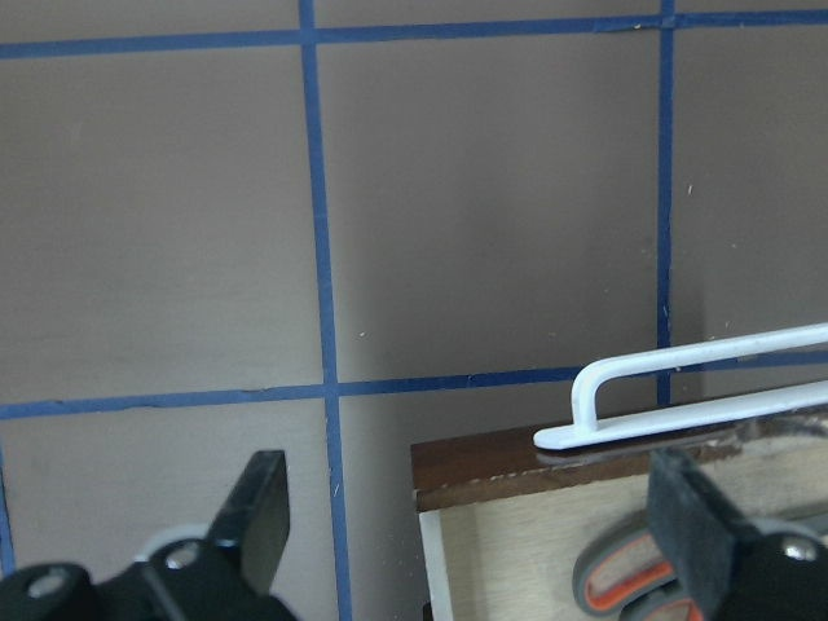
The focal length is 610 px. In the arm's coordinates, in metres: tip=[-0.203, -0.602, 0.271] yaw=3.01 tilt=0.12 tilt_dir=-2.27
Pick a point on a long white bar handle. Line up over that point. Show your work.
Long white bar handle: at (585, 432)
Spot straight below the gripper: (426, 322)
Gap right in the picture ≈ 0.066 m
Gap up in the picture ≈ -0.031 m
Picture right, in the arm's axes = (cos(yaw), sin(yaw)) = (cos(3.01), sin(3.01)) = (-0.991, 0.131)
Picture up, in the arm's axes = (-sin(yaw), cos(yaw)) = (-0.131, -0.991)
Move = gap right × picture right + gap up × picture up = 0.066 × (-0.991, 0.131) + (-0.031) × (-0.131, -0.991) = (-0.061, 0.039) m
Goal = tip + move = (-0.203, -0.602) + (-0.061, 0.039) = (-0.264, -0.563) m
Length of the move = √((-0.061)² + 0.039²) = 0.072 m
Already lined up (within 0.02 m)? 0.072 ≥ 0.02, so no
